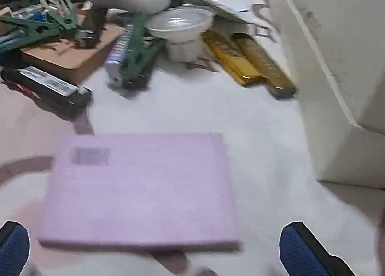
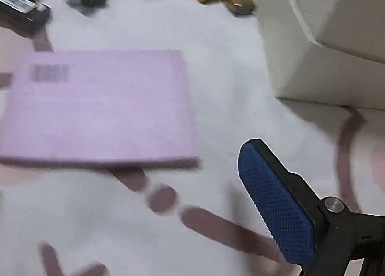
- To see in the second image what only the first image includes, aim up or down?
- Up
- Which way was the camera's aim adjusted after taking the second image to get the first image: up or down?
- Up
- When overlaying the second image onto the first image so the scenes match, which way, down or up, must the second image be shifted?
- Down
